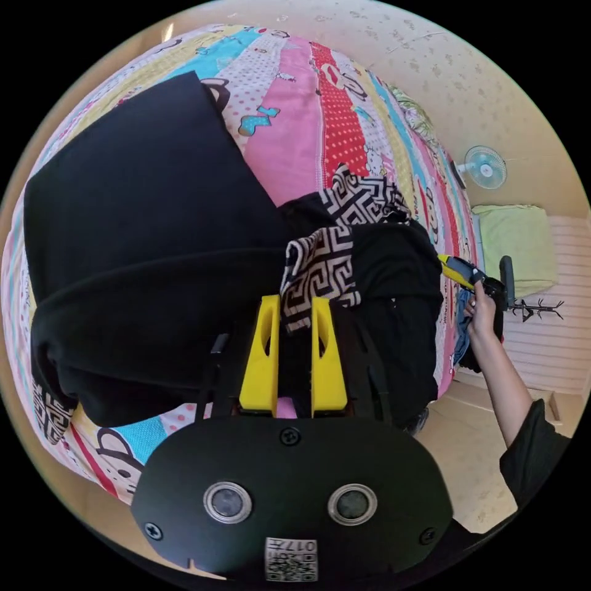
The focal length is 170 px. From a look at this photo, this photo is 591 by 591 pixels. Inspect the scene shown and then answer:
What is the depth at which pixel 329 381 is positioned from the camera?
0.069m

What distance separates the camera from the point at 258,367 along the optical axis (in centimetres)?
7.5

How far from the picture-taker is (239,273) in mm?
116

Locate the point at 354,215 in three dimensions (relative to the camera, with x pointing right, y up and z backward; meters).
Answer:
(0.071, 0.108, -0.197)

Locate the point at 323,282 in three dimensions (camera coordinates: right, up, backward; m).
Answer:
(0.027, 0.019, -0.178)

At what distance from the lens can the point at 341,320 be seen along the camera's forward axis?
100mm

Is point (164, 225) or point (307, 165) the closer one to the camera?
point (164, 225)

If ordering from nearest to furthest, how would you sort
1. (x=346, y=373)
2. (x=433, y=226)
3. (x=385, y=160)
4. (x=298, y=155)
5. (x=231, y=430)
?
(x=231, y=430) < (x=346, y=373) < (x=298, y=155) < (x=385, y=160) < (x=433, y=226)

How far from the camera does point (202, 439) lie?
0.137 feet

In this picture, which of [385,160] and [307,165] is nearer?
[307,165]

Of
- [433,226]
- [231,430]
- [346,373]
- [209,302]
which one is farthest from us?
[433,226]

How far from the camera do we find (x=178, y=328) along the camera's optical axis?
0.326ft

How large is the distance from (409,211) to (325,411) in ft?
1.078

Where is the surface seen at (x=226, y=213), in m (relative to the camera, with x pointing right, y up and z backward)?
(-0.051, 0.063, -0.110)

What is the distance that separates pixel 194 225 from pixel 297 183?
0.440 feet

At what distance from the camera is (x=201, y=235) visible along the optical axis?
0.340 ft

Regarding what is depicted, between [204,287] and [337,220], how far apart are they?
0.517ft

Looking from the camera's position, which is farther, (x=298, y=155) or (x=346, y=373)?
(x=298, y=155)

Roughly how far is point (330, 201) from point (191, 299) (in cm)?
17.5

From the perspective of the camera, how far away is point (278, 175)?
0.551ft

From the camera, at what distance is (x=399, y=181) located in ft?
0.920

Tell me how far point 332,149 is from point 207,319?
0.920 feet

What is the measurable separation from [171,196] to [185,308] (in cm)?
8.3
